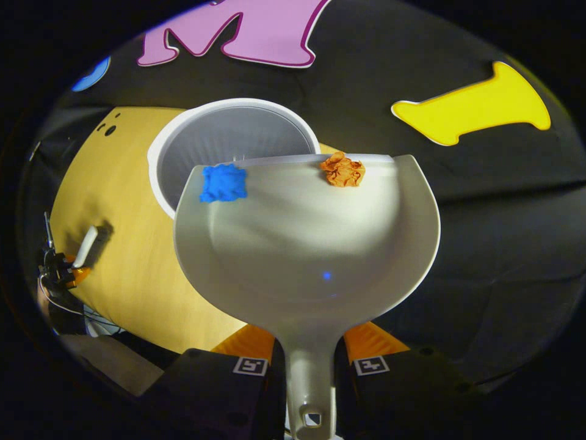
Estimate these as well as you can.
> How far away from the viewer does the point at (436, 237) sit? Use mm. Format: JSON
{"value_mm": 112}
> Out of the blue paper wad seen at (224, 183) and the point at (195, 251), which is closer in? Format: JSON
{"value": "point at (195, 251)"}
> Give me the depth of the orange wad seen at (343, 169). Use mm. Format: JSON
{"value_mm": 161}
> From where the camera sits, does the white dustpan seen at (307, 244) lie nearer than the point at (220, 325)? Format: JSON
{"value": true}
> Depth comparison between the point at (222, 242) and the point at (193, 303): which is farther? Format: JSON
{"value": "point at (193, 303)"}
